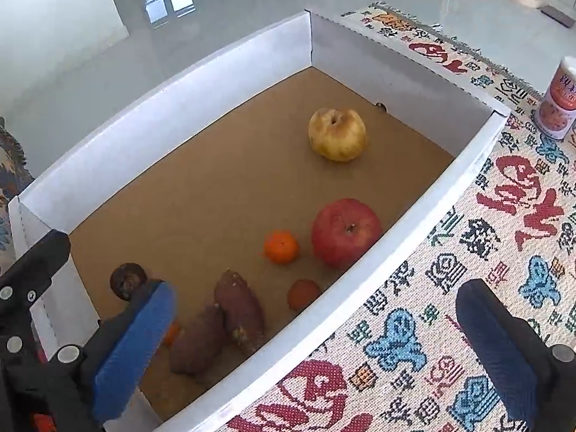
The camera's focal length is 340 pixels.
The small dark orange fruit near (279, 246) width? 0.034 meters
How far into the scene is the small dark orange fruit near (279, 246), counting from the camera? 0.309 meters
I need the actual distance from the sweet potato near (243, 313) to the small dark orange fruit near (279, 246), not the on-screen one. 0.073 meters
